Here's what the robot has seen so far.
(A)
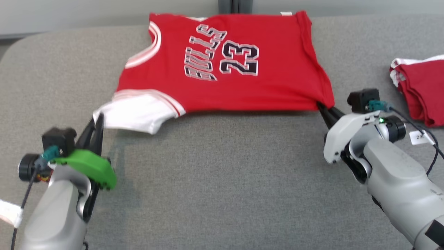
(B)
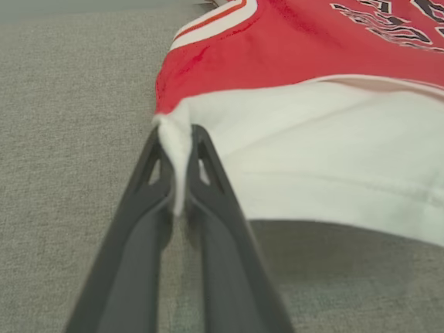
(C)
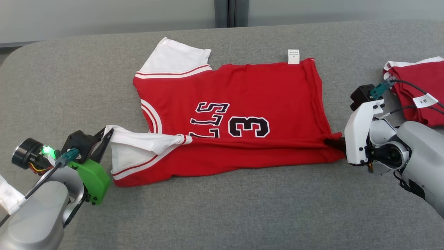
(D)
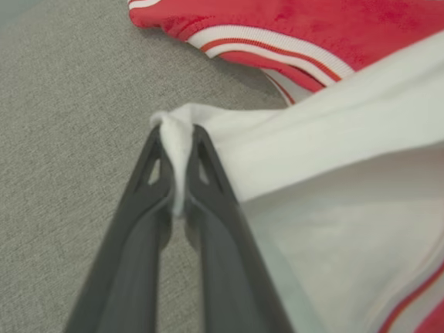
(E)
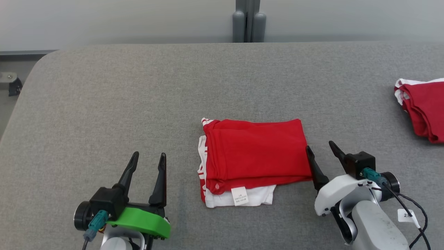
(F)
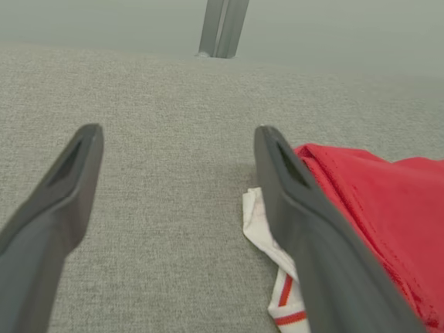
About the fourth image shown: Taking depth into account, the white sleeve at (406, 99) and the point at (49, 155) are 0.18 m apart.
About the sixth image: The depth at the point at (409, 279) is 0.19 m.
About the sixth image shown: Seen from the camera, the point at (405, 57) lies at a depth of 0.87 m.
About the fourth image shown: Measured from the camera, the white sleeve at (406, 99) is 0.11 m away.
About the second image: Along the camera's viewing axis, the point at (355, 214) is 0.14 m out.
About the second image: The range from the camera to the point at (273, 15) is 0.27 m.
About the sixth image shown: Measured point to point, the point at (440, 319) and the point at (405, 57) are 0.82 m apart.
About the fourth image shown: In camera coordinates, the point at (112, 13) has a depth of 0.26 m.
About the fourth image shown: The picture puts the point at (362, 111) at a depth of 0.11 m.
